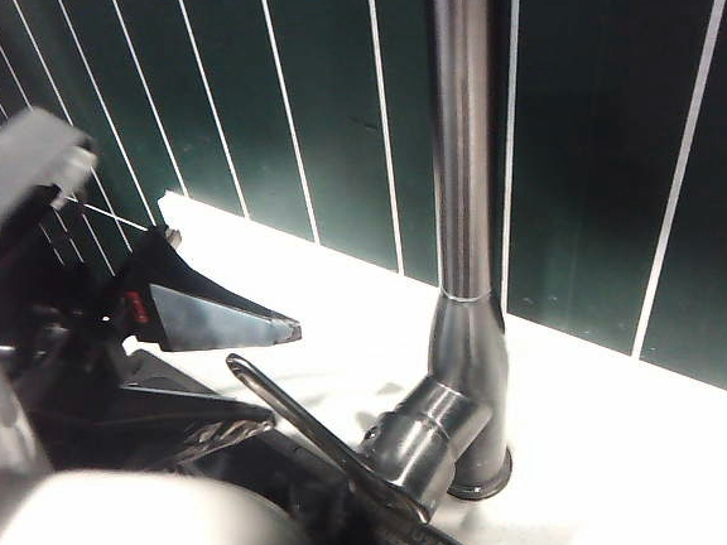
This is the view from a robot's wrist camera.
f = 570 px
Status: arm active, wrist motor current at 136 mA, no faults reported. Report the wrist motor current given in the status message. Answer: 136 mA
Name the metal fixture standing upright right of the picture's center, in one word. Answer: Faucet
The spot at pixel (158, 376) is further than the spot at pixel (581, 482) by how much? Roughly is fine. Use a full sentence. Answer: How much farther the spot at pixel (158, 376) is than the spot at pixel (581, 482) from the camera: 0.10m.
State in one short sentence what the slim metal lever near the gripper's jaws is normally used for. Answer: It is used to turn the water on and off and adjust its flow or temperature.
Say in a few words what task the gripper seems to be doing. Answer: Operating the faucet handle
